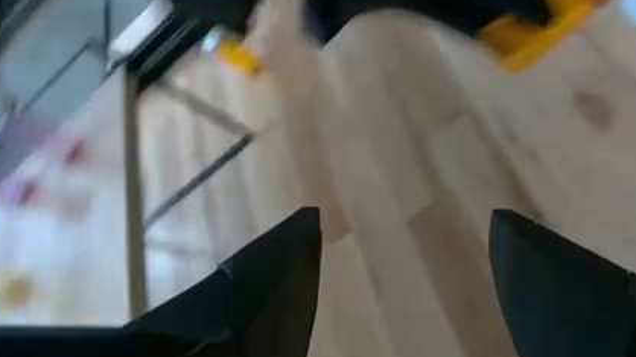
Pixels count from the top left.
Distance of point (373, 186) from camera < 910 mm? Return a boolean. True
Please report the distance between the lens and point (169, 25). Around 69.2 cm.
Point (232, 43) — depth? Around 52.7 cm.
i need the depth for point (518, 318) Around 9.0 cm.
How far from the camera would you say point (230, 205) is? Around 49.5 cm.
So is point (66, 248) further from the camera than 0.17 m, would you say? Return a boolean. True
